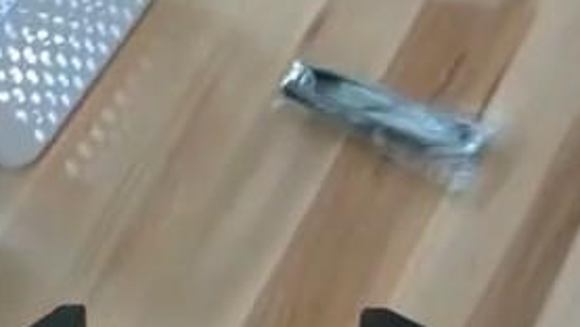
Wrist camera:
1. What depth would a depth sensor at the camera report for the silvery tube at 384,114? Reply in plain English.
From the viewpoint of this photo, the silvery tube at 384,114 is 0.271 metres away.
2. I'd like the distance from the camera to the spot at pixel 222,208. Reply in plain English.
The range from the camera to the spot at pixel 222,208 is 0.281 metres.
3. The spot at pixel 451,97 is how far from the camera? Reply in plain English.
The spot at pixel 451,97 appears at a camera distance of 0.279 metres.
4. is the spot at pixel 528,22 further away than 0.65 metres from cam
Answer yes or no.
no
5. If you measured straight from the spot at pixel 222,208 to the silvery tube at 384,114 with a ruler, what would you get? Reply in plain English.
In the real scene, the spot at pixel 222,208 and the silvery tube at 384,114 are separated by 0.073 metres, point to point.
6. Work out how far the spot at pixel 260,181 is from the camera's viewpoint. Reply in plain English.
The picture puts the spot at pixel 260,181 at a depth of 0.283 metres.
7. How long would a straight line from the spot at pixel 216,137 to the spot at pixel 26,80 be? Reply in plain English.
From the spot at pixel 216,137 to the spot at pixel 26,80 it is 0.091 metres.
